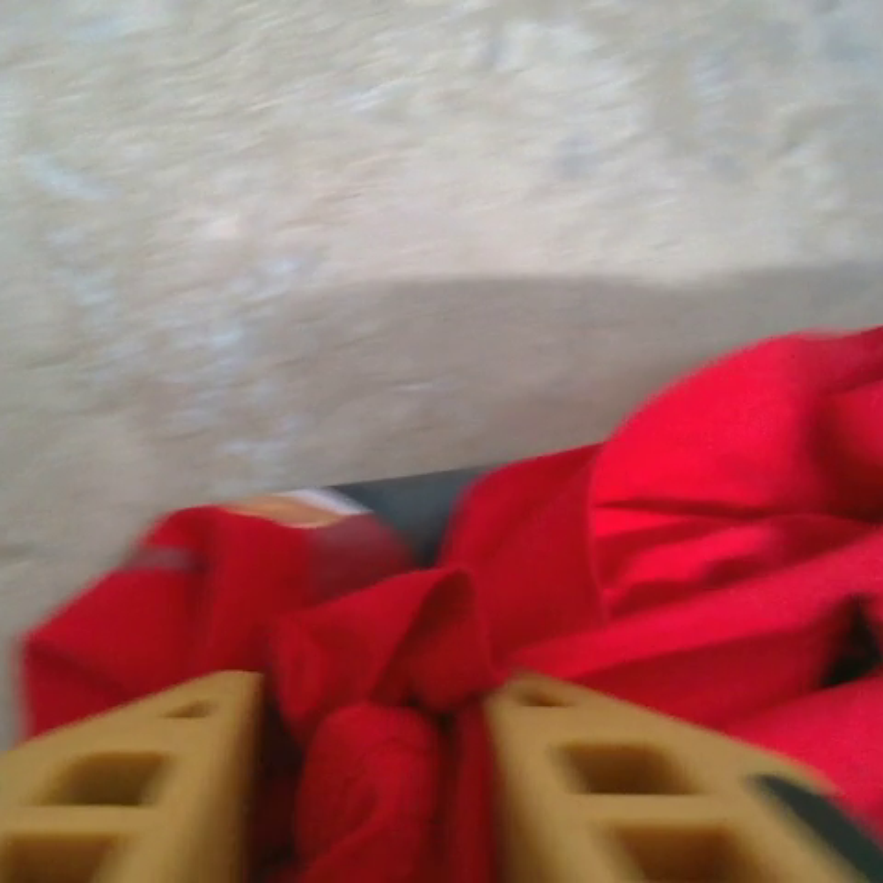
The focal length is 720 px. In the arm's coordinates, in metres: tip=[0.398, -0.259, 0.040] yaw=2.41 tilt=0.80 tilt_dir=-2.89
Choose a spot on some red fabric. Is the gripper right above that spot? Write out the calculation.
Red fabric: pixel (681, 565)
Going straight down, the gripper lands at: (359, 698)
Offset right in the image ≈ 0.050 m
Offset up in the image ≈ 0.018 m
Image right, in the arm's axes = (cos(yaw), sin(yaw)) = (cos(2.41), sin(2.41)) = (-0.744, 0.668)
Image up, in the arm's axes = (-sin(yaw), cos(yaw)) = (-0.668, -0.744)
Move = offset right × image right + offset up × image up = 0.050 × (-0.744, 0.668) + 0.018 × (-0.668, -0.744) = (-0.049, 0.020) m
Target = tip + move = (0.398, -0.259) + (-0.049, 0.020) = (0.349, -0.239) m
Length of the move = √((-0.049)² + 0.020²) = 0.053 m
Lined up (within 0.02 m)? 0.053 ≥ 0.02, so no
